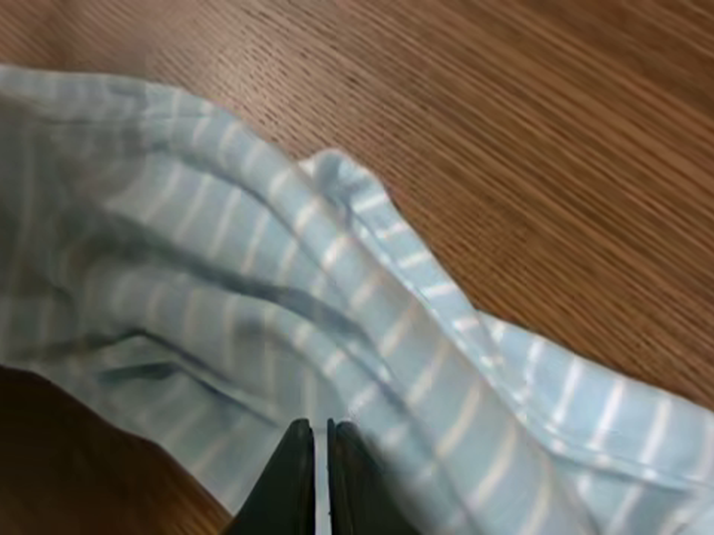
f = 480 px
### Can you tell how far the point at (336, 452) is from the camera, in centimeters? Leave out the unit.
7.6

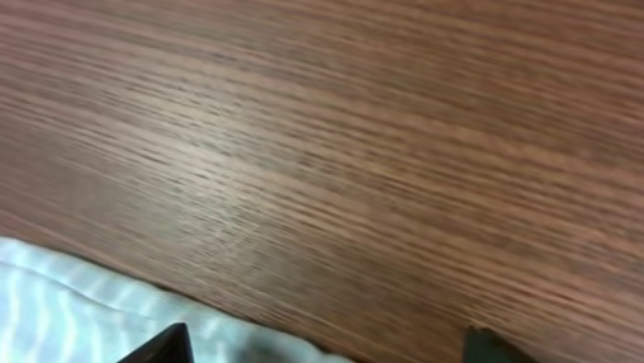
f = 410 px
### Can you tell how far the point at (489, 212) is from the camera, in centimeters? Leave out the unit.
10.1

